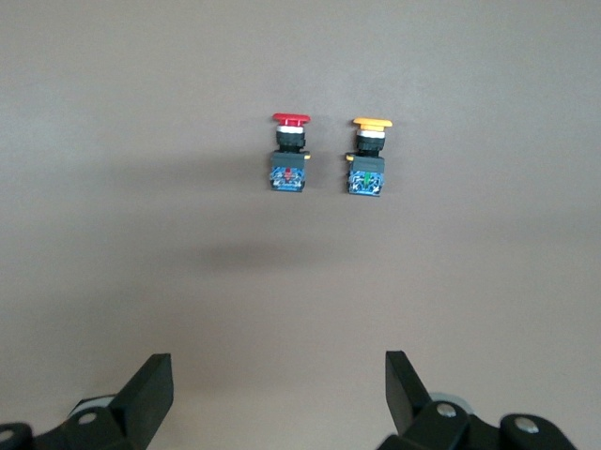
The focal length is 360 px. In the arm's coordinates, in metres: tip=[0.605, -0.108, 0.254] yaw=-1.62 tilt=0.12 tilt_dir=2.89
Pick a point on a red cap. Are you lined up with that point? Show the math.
Red cap: at (286, 119)
Where the gripper would land: (295, 228)
Offset right in the image ≈ -0.006 m
Offset up in the image ≈ 0.117 m
Image right, in the arm's axes = (cos(yaw), sin(yaw)) = (cos(-1.62), sin(-1.62)) = (-0.049, -0.999)
Image up, in the arm's axes = (-sin(yaw), cos(yaw)) = (0.999, -0.049)
Move = offset right × image right + offset up × image up = -0.006 × (-0.049, -0.999) + 0.117 × (0.999, -0.049) = (0.117, 0.000) m
Goal = tip + move = (0.605, -0.108) + (0.117, 0.000) = (0.722, -0.108) m
Distance to move = √(0.117² + 0.000²) = 0.117 m
Lined up (within 0.02 m)? 0.117 ≥ 0.02, so no
